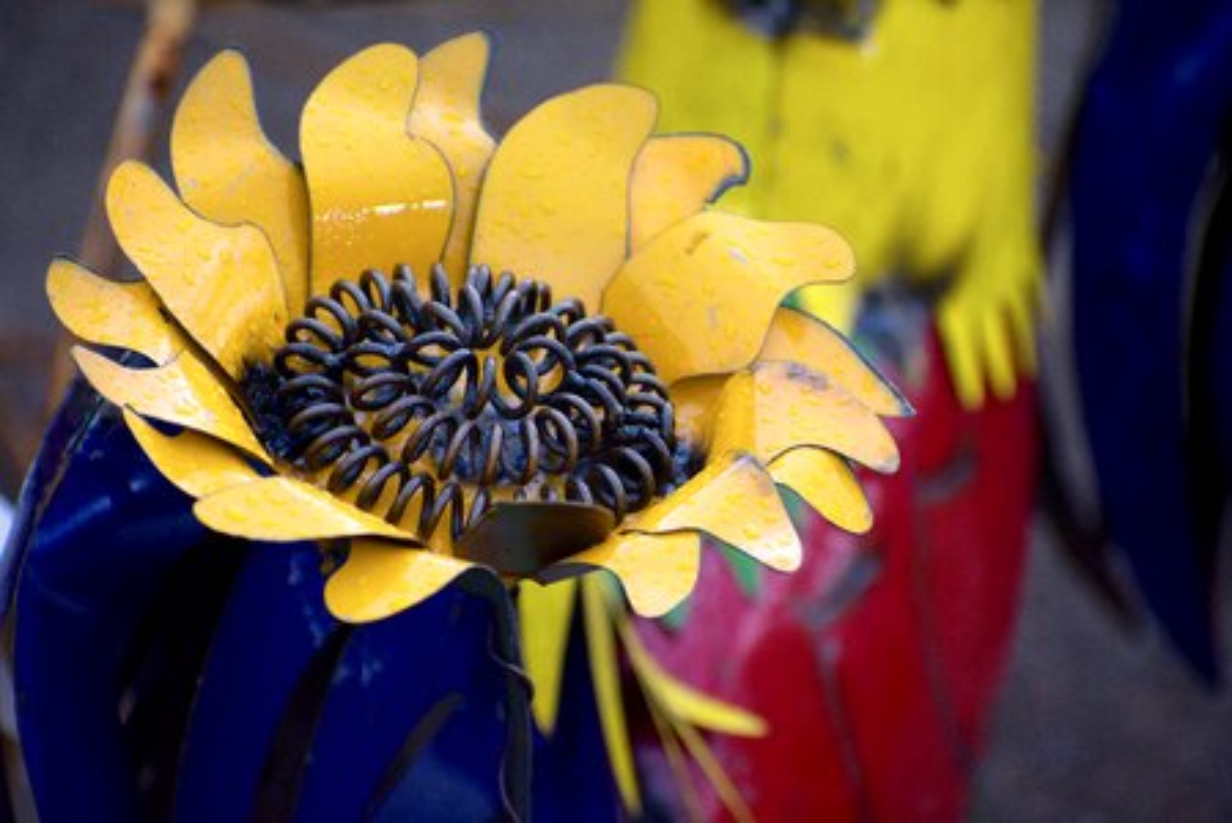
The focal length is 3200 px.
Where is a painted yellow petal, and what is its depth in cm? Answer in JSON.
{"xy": [240, 168], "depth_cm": 90.8}
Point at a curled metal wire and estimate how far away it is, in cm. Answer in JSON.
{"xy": [465, 399], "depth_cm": 89.3}
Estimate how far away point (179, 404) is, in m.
0.828
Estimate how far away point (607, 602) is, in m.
1.189
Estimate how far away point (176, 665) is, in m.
0.931
